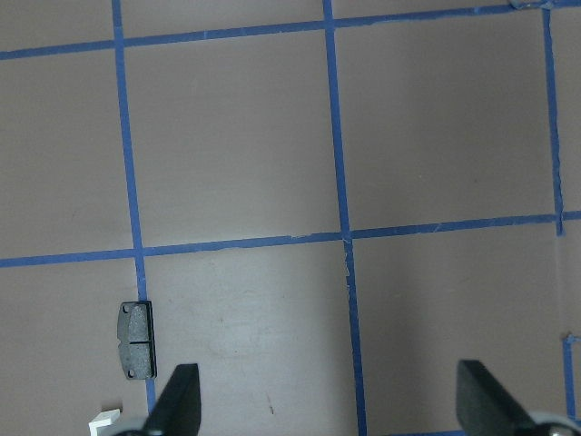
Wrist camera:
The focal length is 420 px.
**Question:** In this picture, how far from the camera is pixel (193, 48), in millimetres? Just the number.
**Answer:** 476

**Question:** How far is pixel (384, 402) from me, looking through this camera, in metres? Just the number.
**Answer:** 0.484

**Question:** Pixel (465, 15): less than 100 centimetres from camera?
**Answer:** yes

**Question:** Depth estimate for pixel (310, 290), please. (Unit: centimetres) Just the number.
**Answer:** 48.2

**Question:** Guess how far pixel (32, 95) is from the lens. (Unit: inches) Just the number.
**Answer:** 18.9

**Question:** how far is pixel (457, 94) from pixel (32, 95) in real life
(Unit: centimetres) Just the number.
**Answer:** 48.3

